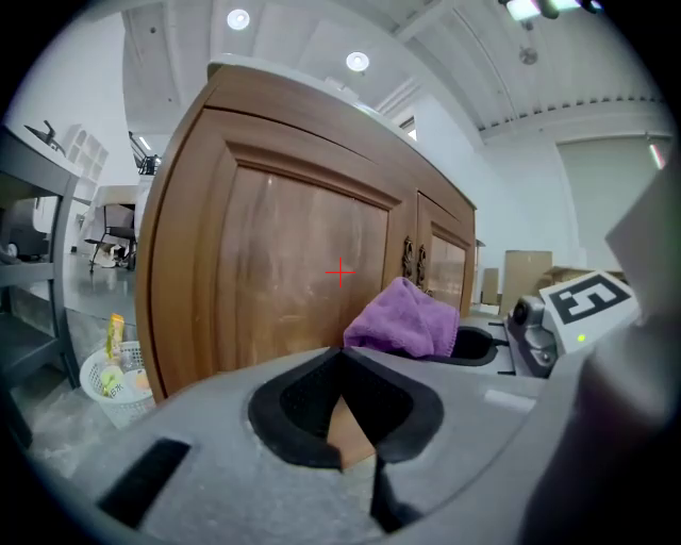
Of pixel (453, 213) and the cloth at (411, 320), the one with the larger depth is pixel (453, 213).
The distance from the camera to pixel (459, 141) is 1988 millimetres.
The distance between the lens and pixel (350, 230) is 167 millimetres.
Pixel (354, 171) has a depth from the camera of 159 millimetres.
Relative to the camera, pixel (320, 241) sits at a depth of 152 millimetres.
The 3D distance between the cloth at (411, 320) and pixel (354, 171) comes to 157 millimetres.
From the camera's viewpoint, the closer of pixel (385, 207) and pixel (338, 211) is pixel (338, 211).
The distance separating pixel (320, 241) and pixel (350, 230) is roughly 37 millimetres.
